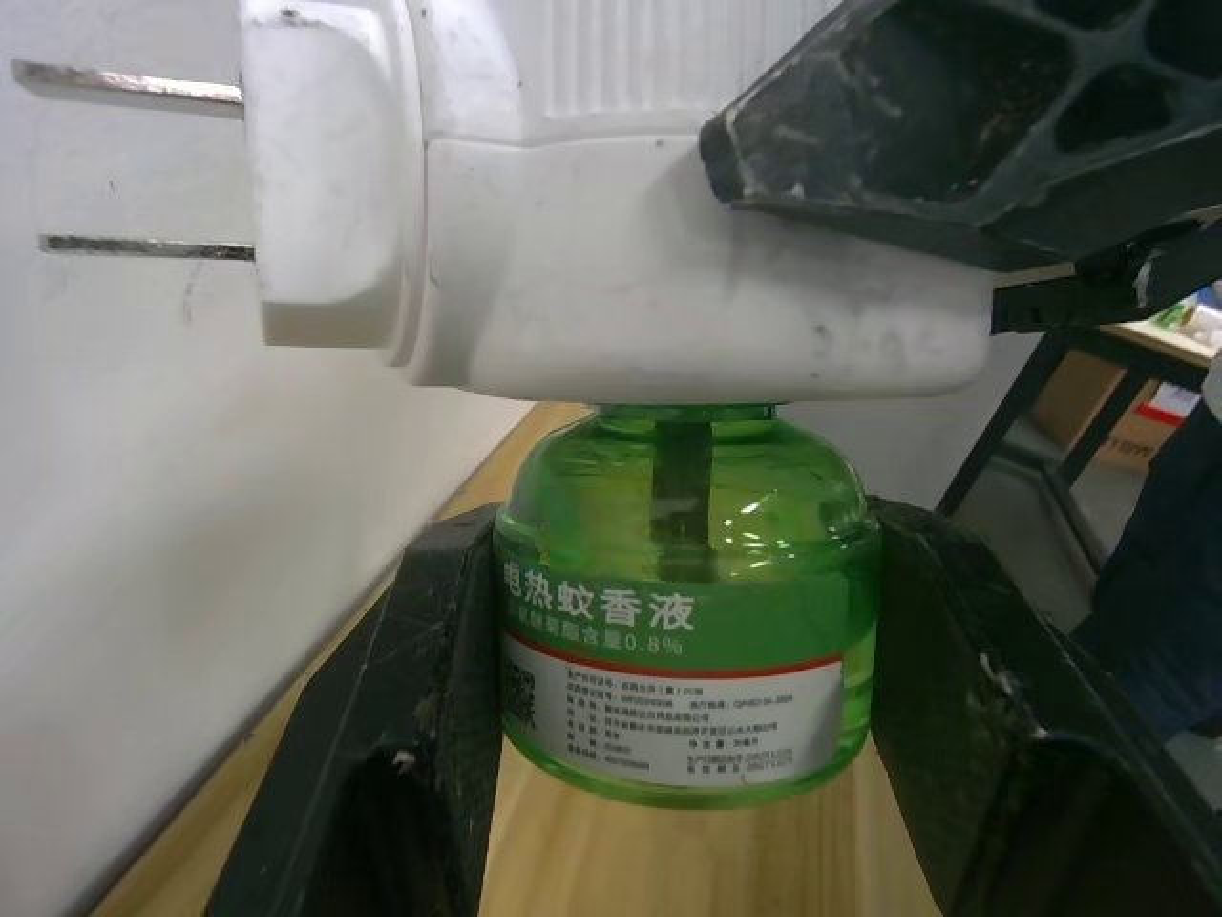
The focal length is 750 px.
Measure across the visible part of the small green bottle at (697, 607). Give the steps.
Physical size ≈ 3.9 cm
Opposite edges: (501, 607), (875, 607)
Size in the image = 875 − 501 = 374 px
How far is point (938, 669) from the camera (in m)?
0.069
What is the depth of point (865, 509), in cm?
8.4
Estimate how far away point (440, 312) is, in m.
0.060
